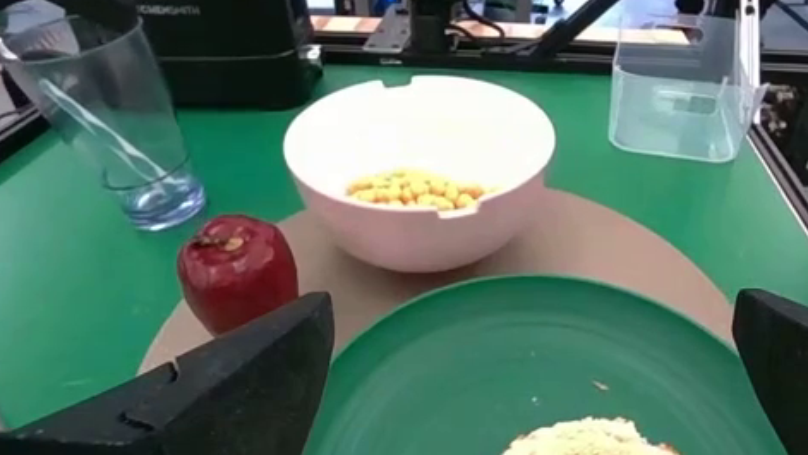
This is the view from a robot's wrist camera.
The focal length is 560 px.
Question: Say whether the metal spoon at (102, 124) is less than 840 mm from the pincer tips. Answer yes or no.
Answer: yes

